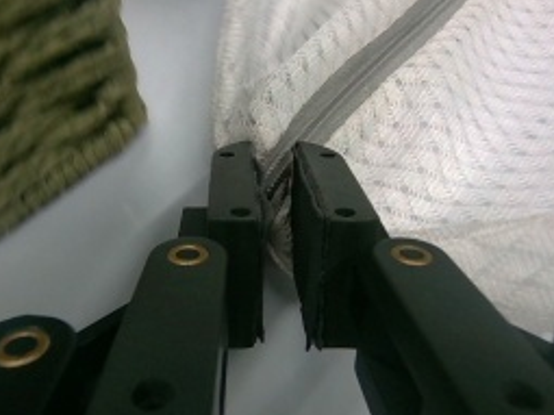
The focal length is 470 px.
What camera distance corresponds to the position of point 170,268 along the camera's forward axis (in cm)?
6.9

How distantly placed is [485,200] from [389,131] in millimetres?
29

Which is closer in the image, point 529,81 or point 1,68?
point 1,68

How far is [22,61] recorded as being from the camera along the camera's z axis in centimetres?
8.0

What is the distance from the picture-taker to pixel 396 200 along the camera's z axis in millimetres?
115

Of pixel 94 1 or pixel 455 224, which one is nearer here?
pixel 94 1

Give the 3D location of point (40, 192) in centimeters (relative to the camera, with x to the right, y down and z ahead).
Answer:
(-5.4, -0.3, 10.4)

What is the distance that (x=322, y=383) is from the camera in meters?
0.103

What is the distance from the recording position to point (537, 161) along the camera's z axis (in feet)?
0.435

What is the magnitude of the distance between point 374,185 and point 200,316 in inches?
2.60

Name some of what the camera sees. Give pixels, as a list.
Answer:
- white mesh laundry bag (479, 129)

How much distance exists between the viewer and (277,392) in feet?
0.332

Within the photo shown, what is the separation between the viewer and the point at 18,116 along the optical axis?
0.089m

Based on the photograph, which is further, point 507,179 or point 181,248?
point 507,179

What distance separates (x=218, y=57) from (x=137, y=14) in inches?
1.43

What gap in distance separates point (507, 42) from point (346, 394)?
11.6 cm

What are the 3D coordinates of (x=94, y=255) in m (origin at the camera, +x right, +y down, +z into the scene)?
(-0.043, 0.011, 0.108)

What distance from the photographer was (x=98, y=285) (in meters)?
0.105
